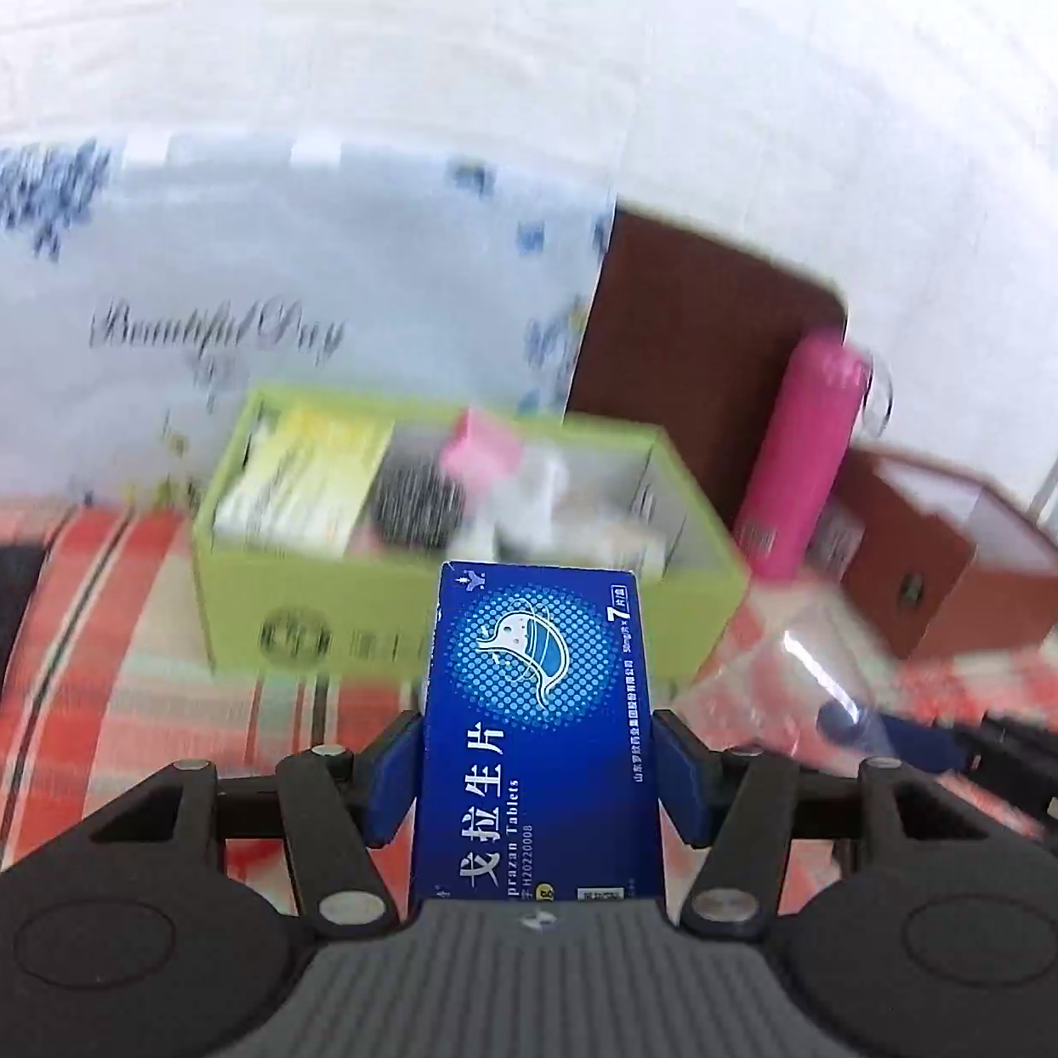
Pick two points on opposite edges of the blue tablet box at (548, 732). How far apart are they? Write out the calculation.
Actual span ≈ 5.1 cm
Edge pixels: (424, 731), (649, 733)
Span in pixels = √((649 − 424)² + (733 − 731)²) = 225 px
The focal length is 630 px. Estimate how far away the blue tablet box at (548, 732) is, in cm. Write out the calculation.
Distance = focal length × actual span / span in pixels = 630 × 5.1 / 225 = 14.3 cm
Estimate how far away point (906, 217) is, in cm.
39.9
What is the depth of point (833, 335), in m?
0.435
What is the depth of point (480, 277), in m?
0.359
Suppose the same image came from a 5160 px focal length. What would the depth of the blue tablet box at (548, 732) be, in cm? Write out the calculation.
Distance = focal length × actual span / span in pixels = 5160 × 5.1 / 225 = 117.0 cm
